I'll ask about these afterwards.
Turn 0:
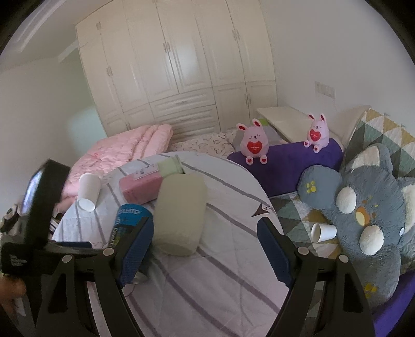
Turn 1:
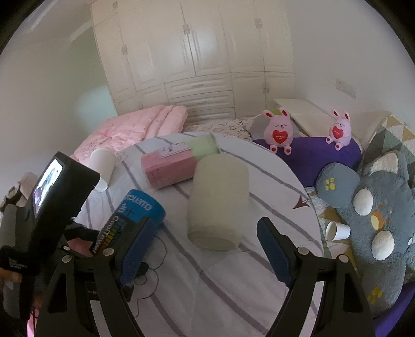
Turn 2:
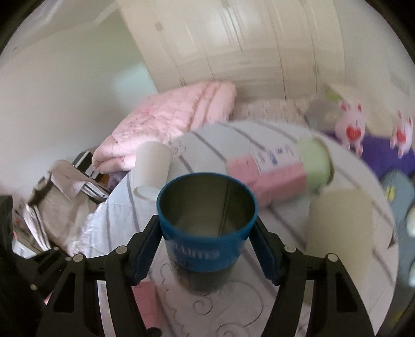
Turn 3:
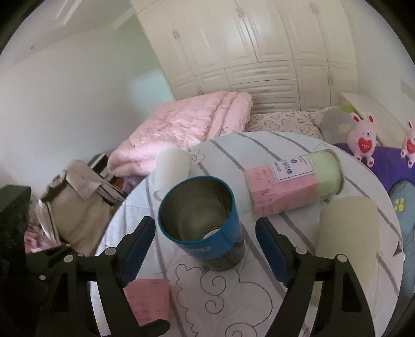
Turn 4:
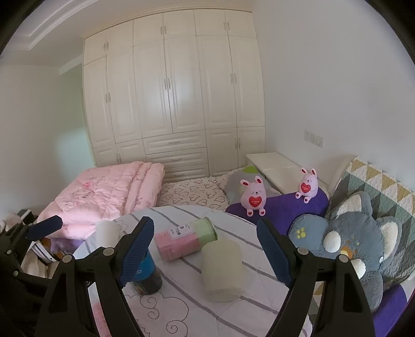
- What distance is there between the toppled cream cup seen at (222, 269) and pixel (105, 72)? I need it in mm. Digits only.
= 2299
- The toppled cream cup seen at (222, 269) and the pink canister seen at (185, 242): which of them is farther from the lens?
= pink canister
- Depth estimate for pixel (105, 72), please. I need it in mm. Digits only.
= 1416
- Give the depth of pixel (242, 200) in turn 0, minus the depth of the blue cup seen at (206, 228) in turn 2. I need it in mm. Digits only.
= 130
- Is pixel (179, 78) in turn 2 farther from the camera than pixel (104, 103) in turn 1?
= No
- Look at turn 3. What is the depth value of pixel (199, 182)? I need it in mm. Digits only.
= 146
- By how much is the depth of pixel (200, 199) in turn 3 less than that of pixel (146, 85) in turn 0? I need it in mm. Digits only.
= 1447
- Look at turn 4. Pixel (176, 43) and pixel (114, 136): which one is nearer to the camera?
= pixel (176, 43)
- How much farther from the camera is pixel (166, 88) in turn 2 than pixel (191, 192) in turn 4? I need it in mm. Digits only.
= 386
